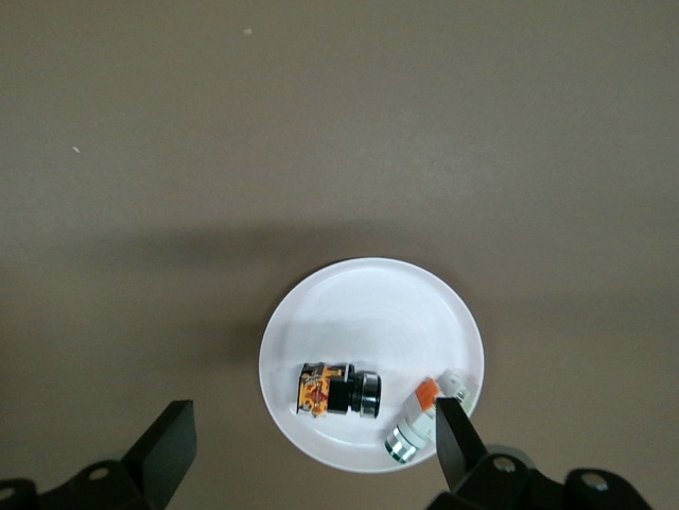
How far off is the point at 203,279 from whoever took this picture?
The point at 203,279 sits about 34.6 centimeters away.

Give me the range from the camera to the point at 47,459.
Estimated at 36.5 centimeters.

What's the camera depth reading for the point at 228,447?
Around 36.5 centimeters.

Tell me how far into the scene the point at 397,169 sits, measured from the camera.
About 33.5 centimeters.

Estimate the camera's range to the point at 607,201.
Somewhere near 33.9 centimeters.

